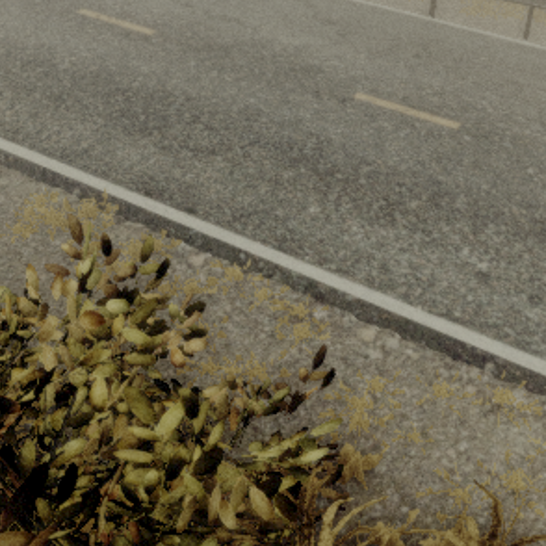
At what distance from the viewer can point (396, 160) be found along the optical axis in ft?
27.3

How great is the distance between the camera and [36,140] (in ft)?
31.2

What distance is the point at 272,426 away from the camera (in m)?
5.63

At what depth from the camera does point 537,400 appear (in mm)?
5331

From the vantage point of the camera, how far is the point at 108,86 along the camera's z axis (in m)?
10.4

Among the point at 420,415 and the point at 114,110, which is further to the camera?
the point at 114,110

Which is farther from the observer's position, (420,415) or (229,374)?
(229,374)

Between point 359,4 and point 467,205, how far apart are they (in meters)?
6.83

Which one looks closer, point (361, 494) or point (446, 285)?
point (361, 494)

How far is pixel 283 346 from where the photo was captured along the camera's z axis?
637cm

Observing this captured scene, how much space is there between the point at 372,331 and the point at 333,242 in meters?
1.39

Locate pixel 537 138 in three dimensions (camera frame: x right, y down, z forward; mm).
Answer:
(3857, -1941, 8454)

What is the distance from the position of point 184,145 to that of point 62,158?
5.36 ft

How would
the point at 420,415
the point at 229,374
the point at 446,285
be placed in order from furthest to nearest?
the point at 446,285 → the point at 229,374 → the point at 420,415

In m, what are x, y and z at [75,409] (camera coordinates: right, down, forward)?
(-1.01, 0.74, 3.29)

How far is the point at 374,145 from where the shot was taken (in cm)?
863

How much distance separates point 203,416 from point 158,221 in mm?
5617

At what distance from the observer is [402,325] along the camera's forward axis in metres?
6.28

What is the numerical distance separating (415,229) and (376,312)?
140 cm

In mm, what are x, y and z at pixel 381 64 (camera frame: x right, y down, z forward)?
(1911, -3437, 10476)

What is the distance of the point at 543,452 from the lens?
5002mm

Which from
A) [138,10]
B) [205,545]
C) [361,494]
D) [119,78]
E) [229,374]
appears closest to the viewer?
[205,545]

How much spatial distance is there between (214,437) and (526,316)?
4.50 meters
